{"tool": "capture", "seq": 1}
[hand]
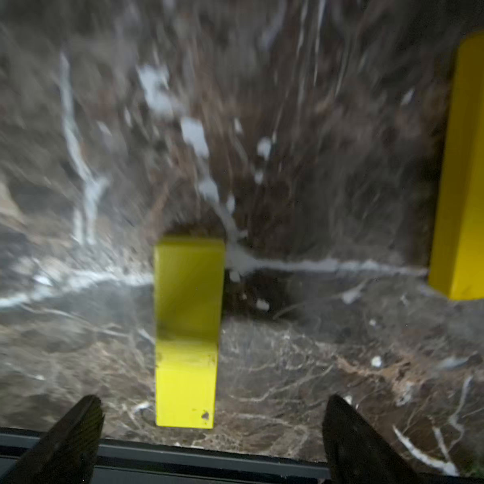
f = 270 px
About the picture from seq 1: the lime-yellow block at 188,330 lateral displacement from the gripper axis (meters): left 0.01
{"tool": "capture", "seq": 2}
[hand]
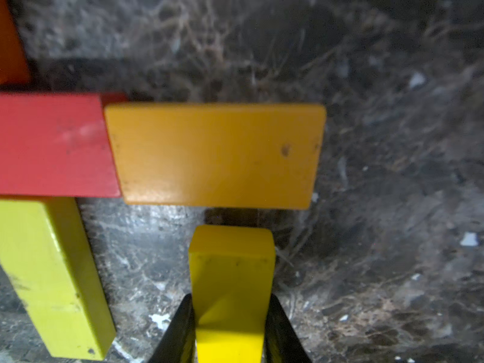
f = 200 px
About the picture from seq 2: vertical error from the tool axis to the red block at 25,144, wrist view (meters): up 0.07
